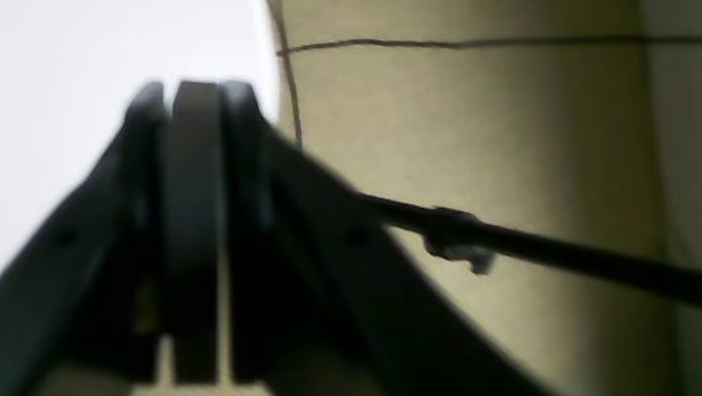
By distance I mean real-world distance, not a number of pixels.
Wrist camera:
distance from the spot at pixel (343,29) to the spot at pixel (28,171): 107.5 cm
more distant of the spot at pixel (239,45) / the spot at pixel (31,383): the spot at pixel (239,45)
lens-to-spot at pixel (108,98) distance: 21.2 cm
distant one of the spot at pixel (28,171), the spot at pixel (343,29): the spot at pixel (343,29)
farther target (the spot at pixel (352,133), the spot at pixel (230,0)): the spot at pixel (352,133)
